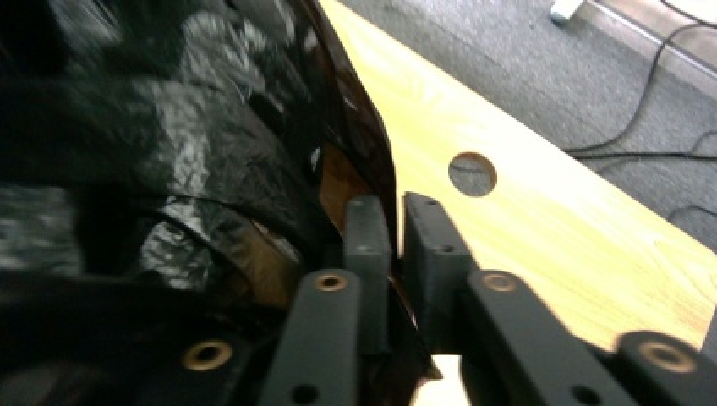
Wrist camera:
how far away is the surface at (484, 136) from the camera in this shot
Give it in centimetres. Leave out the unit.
38.0
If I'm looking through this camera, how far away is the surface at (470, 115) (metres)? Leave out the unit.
0.388
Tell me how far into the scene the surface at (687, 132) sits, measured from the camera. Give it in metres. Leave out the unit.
1.210
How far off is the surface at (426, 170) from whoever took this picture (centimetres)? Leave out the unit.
36.0
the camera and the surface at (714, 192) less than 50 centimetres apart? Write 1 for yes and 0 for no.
0
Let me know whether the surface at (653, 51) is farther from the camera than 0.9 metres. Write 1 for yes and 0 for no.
1
